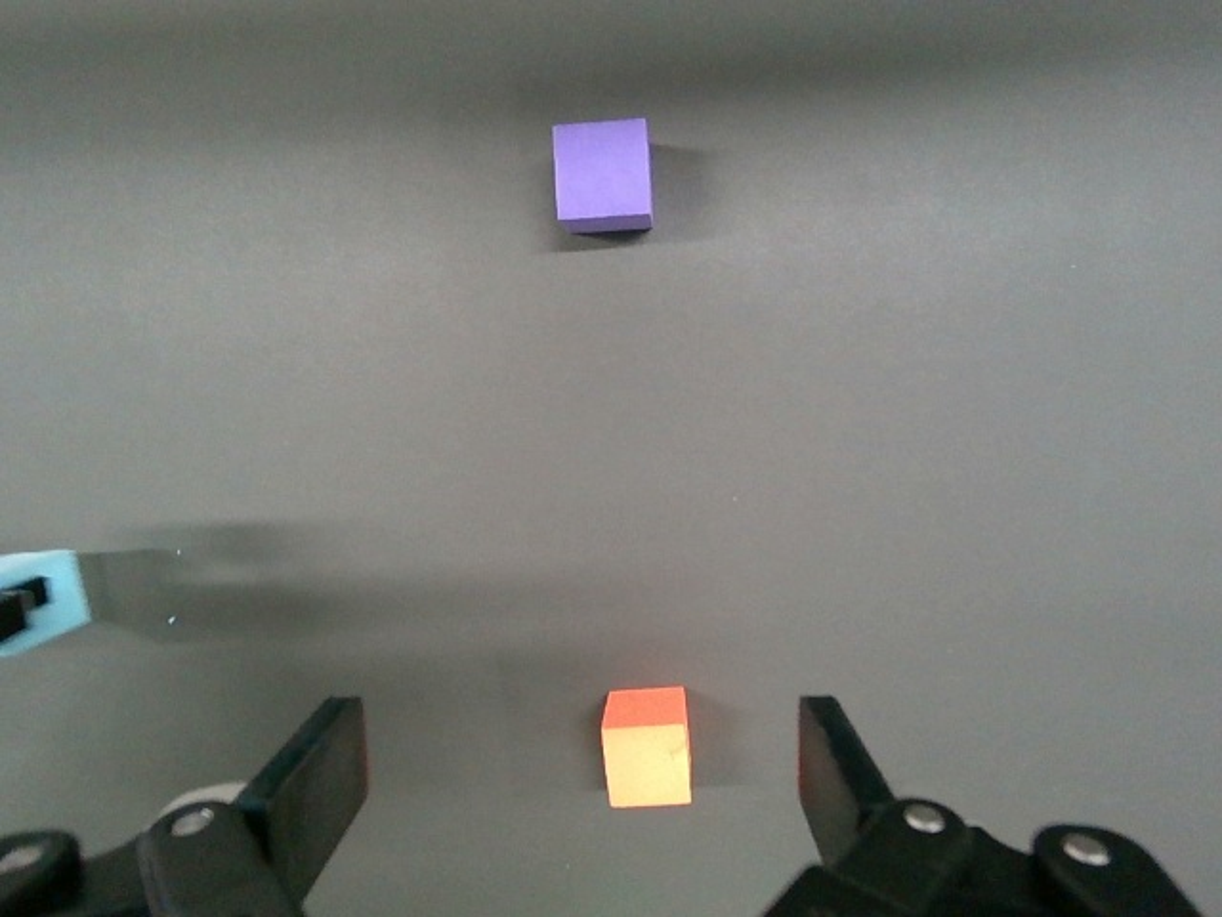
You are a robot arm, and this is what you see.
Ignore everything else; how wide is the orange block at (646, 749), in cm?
Approximately 6.1 cm

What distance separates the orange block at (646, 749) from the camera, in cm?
Approximately 53.2 cm

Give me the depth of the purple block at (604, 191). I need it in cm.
Approximately 48.2 cm

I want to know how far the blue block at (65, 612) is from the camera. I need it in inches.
Approximately 21.5 in

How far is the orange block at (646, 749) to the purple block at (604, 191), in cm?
Approximately 38.8 cm

